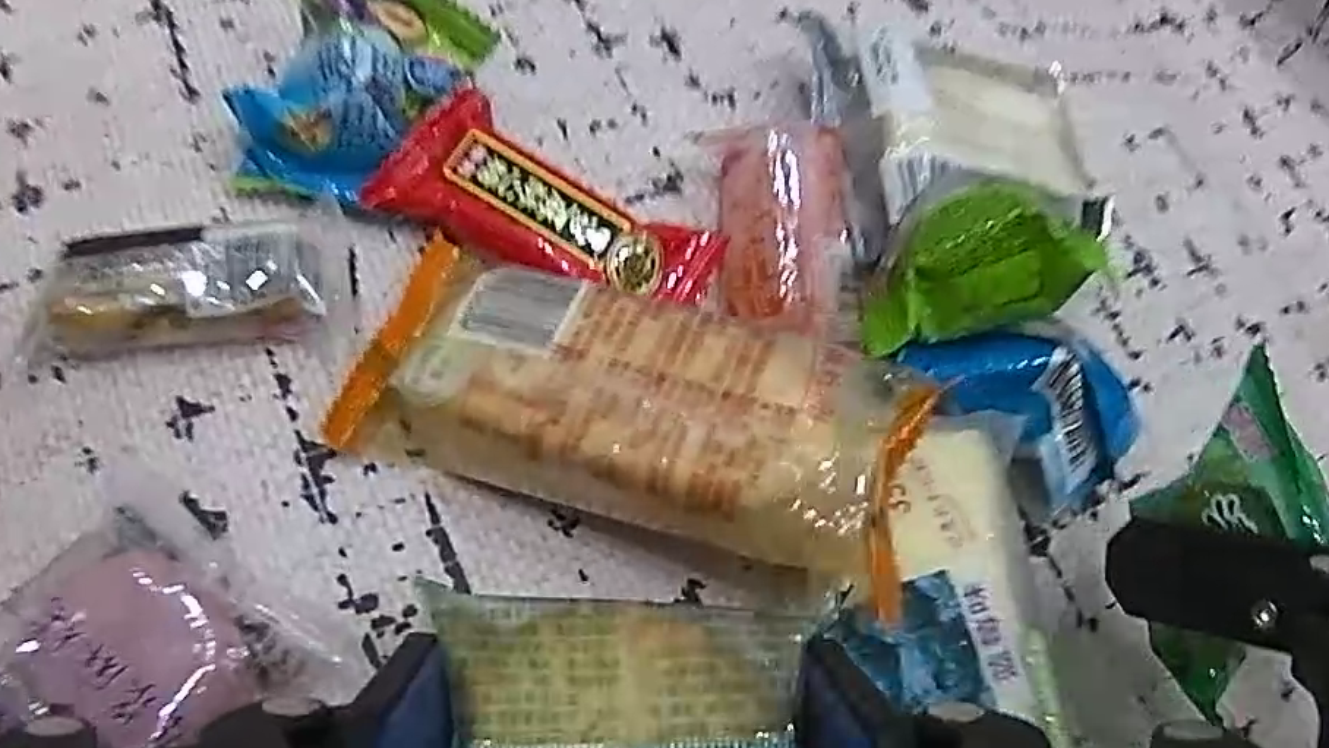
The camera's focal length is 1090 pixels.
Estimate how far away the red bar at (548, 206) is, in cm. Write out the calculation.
True size ~ 7.2 cm
Endpoints: (402, 140), (713, 280)
Apparent size = sqrt((713 - 402)**2 + (280 - 140)**2) = 341 px
Depth = focal length * true size / apparent size = 1090 * 7.2 / 341 = 23.0 cm
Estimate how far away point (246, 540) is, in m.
0.188
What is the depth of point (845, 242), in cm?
23.1
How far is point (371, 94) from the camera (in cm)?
21.5
